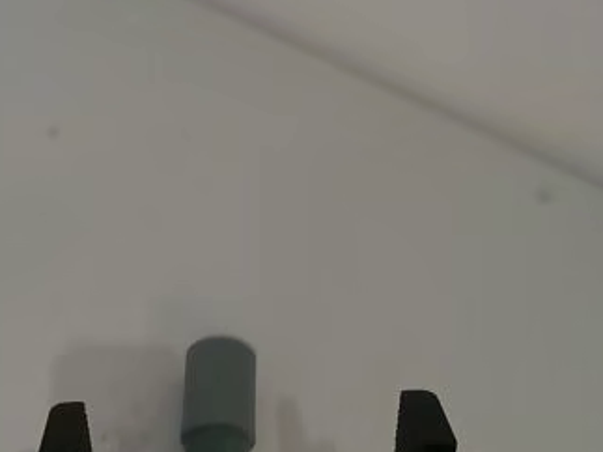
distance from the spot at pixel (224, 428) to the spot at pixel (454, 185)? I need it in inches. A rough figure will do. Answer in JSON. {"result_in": 8}
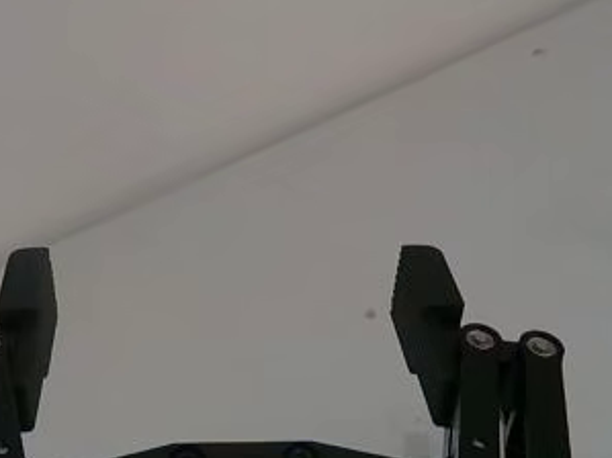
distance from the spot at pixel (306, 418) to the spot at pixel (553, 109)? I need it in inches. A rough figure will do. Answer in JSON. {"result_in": 11}
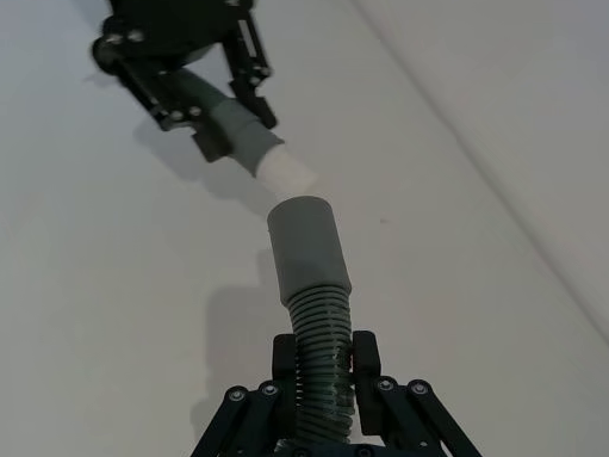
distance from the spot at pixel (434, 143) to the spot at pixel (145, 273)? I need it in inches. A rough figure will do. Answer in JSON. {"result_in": 12}
